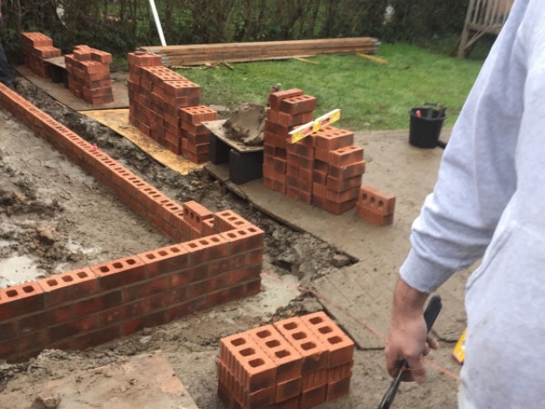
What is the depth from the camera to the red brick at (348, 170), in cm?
505.5
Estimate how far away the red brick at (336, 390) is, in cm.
313.7
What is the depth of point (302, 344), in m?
2.99
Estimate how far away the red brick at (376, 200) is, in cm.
494.5
